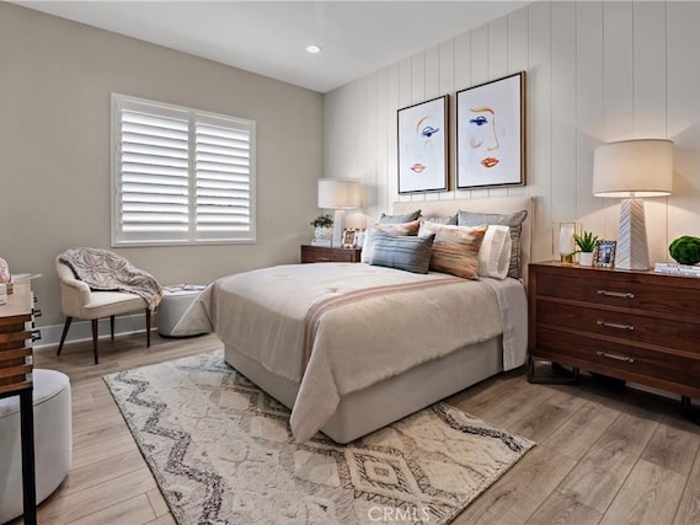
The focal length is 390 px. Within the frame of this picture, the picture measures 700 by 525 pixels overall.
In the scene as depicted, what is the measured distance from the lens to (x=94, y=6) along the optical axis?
3.21 metres

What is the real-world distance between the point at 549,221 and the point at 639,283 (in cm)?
94

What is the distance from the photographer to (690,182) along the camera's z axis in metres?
2.32

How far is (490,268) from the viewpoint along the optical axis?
9.13ft

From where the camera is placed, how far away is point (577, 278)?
94.8 inches

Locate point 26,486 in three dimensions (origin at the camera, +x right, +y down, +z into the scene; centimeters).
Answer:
(-93, 65, 114)

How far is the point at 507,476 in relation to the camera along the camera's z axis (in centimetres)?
164

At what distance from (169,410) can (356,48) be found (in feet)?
11.7

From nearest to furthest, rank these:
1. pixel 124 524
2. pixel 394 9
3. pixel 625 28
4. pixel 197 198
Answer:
pixel 124 524 < pixel 625 28 < pixel 394 9 < pixel 197 198

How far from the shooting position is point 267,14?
3.26 meters

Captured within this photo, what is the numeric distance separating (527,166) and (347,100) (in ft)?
8.44

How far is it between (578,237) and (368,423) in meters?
1.94

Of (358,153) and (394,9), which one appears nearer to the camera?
(394,9)

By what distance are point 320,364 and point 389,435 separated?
1.99 ft

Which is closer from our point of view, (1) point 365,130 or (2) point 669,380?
(2) point 669,380

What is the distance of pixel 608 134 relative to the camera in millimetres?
2646

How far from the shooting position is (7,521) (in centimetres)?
137

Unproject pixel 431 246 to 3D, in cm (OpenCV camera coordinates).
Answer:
(59, -12, 281)

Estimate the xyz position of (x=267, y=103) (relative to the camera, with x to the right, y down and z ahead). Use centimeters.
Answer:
(-99, -191, 469)

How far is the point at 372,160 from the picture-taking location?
14.9ft

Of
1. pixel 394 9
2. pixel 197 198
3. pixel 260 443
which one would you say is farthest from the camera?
pixel 197 198

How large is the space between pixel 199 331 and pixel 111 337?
147cm

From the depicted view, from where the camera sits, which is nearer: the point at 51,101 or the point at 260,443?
the point at 260,443
